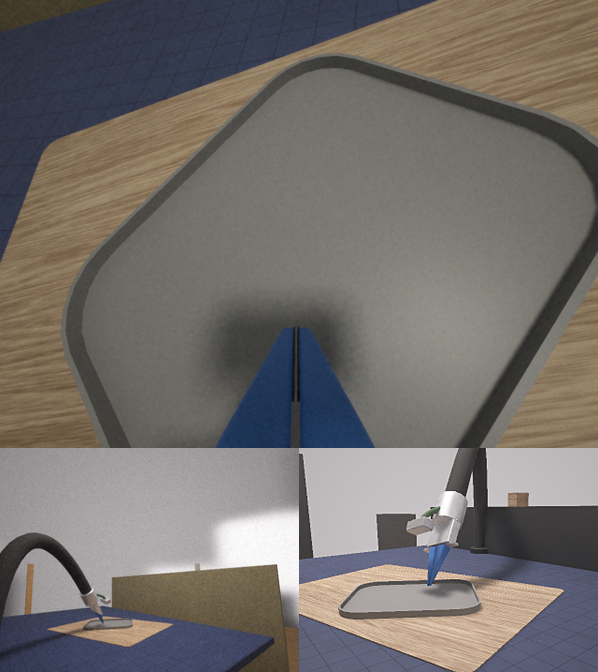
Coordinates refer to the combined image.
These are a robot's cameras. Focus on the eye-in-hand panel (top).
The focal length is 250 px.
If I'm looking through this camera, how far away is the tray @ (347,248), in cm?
About 13.8 centimeters.
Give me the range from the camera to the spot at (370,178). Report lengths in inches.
About 6.0 inches.
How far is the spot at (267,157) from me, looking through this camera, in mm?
About 179 millimeters.
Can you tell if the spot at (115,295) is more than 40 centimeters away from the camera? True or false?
False.
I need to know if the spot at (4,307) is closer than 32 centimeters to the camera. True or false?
True.
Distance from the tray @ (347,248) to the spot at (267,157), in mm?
About 89 millimeters.
